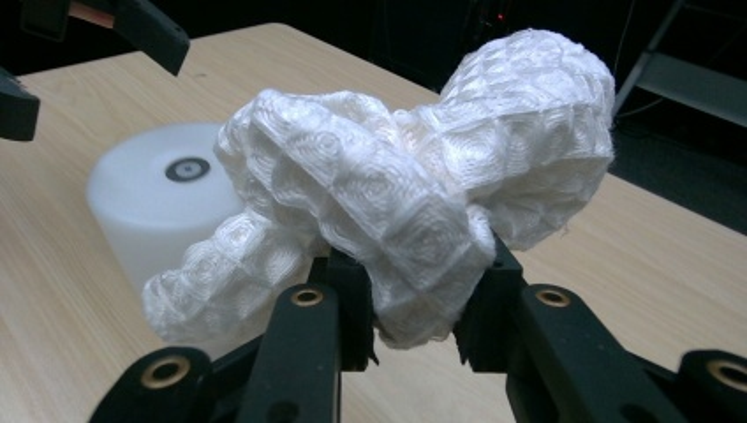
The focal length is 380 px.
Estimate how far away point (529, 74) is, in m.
0.086
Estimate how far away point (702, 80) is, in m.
1.636
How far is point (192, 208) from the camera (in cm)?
15.5
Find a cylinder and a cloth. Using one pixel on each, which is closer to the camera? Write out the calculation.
Cylinder: pixel (159, 203), depth ≈ 15.5 cm
Cloth: pixel (423, 177), depth ≈ 7.1 cm
Compare the depths: 7.1 < 15.5
Closer to the camera: cloth
